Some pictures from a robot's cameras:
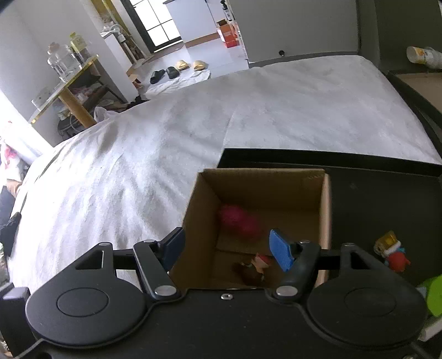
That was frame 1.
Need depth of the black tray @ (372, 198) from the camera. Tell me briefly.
About 22.7 cm from the camera.
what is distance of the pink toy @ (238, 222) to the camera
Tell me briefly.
25.5 cm or so.
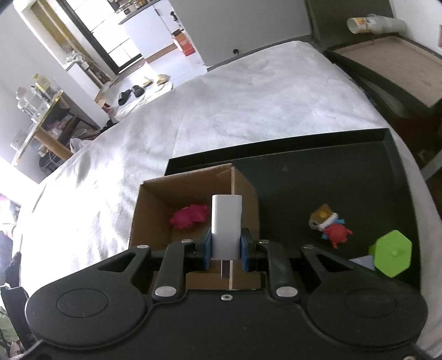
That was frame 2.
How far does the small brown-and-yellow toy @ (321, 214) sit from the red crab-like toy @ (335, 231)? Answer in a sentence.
They're about 2.8 cm apart.
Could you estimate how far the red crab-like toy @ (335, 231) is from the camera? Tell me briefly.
Maybe 21.7 cm.
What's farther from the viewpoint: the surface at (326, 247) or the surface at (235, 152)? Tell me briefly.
The surface at (235, 152).
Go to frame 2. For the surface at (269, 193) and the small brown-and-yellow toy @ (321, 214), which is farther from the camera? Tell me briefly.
The surface at (269, 193), by depth.
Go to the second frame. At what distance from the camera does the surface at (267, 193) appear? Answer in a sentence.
It's about 29.7 cm away.
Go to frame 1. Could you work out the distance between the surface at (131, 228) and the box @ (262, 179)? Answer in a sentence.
I'd say 27.0 cm.
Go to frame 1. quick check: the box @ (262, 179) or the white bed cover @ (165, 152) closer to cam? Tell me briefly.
The box, I think.
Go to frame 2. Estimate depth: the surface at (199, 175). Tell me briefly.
About 25.5 cm from the camera.
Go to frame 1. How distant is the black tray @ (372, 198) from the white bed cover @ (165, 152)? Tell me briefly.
Somewhere around 39.7 cm.
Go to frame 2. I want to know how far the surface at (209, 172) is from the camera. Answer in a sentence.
It's roughly 24.9 cm from the lens.
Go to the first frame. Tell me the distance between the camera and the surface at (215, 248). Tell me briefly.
26.6 cm, roughly.
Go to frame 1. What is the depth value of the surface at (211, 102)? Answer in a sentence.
I'd say 46.4 cm.
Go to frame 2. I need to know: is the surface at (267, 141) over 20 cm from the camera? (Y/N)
Y
